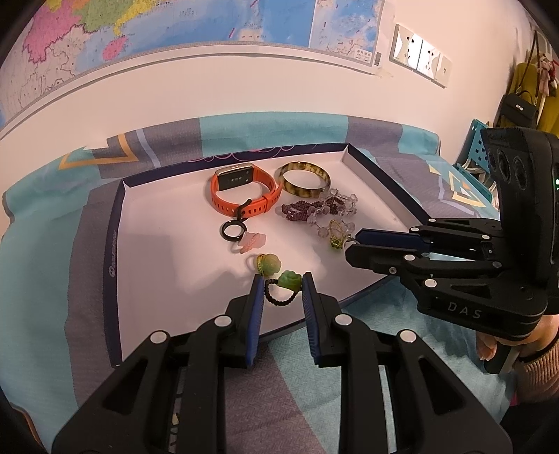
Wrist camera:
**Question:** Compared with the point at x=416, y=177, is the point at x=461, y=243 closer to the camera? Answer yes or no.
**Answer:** Yes.

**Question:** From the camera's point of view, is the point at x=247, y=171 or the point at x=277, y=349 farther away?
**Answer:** Looks like the point at x=247, y=171.

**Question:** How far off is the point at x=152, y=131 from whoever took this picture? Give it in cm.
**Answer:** Approximately 23.6 cm.

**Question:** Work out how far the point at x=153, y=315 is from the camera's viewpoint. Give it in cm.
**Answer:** Roughly 12.4 cm from the viewpoint.

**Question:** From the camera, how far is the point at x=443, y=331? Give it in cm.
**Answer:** 13.6 cm from the camera.

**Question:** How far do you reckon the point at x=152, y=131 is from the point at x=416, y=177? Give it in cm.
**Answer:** That's roughly 41.8 cm.

